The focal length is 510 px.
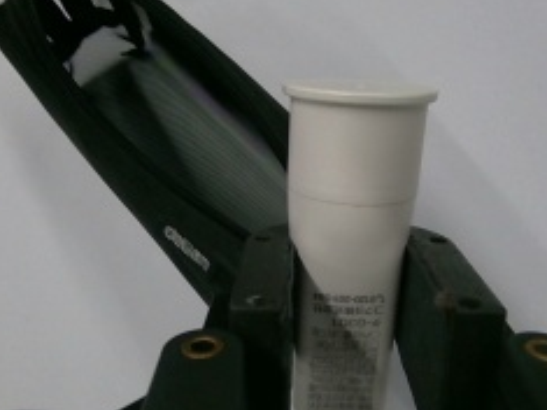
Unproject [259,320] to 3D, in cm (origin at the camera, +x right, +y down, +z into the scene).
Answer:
(-0.2, 1.7, 7.6)

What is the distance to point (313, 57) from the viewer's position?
267 millimetres

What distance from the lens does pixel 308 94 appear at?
85 mm

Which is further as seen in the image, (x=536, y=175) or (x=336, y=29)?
(x=336, y=29)

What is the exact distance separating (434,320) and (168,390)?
42mm

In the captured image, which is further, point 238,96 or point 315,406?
point 238,96

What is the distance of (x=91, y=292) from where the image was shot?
22.5 cm

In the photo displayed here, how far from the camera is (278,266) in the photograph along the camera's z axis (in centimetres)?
8.9

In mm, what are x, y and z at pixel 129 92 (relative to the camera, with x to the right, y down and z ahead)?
(-74, -58, 268)

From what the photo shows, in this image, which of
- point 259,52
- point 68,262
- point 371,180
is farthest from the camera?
point 259,52

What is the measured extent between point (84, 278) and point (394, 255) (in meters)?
0.173

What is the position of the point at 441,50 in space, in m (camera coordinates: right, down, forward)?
(0.086, -0.079, 0.259)

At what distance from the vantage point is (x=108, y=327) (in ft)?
0.711

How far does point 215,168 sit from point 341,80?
0.259ft

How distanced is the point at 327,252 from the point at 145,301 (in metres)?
0.147

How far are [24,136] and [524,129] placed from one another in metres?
0.248

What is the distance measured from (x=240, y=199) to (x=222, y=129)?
40mm

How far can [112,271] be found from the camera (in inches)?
8.97

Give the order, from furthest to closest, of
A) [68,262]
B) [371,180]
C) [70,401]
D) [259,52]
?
1. [259,52]
2. [68,262]
3. [70,401]
4. [371,180]

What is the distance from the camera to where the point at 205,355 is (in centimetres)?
7.1

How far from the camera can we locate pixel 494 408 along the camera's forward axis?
0.240 ft

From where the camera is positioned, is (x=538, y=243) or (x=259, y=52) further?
(x=259, y=52)

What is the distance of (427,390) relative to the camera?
0.265 feet
